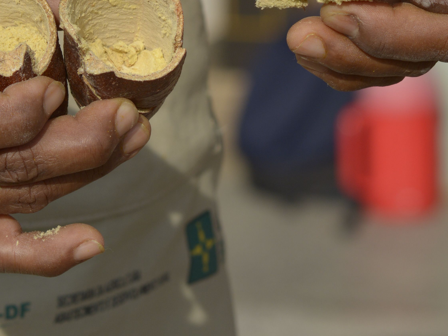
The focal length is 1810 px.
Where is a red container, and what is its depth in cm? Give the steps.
Location: (391, 148)
Edges: (386, 216), (395, 85)
Apparent size = sqrt((395 - 386)^2 + (216 - 85)^2) = 131 px
True size: about 13.3 cm
Distance from the camera = focal length * true size / apparent size = 1810 * 13.3 / 131 = 183.8 cm
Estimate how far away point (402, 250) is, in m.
1.772
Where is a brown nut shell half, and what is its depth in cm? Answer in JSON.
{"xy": [122, 34], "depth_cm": 74.4}
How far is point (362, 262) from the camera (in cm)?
174.6
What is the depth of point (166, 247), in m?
0.853
